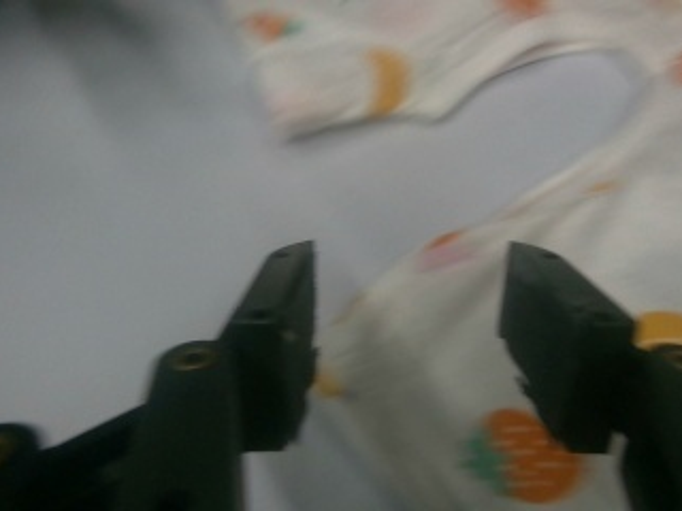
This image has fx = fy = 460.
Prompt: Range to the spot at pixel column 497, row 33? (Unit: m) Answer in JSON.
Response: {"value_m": 0.192}

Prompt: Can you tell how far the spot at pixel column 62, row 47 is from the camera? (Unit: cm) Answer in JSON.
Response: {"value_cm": 23.4}

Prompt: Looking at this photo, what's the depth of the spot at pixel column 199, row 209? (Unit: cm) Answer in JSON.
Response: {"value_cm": 17.2}

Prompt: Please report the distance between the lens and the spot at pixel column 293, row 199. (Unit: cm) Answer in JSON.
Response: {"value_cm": 17.1}

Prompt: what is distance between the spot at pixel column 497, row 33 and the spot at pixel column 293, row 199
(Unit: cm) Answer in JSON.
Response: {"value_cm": 11.3}

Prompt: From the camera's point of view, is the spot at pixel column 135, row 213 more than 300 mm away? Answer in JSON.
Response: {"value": false}

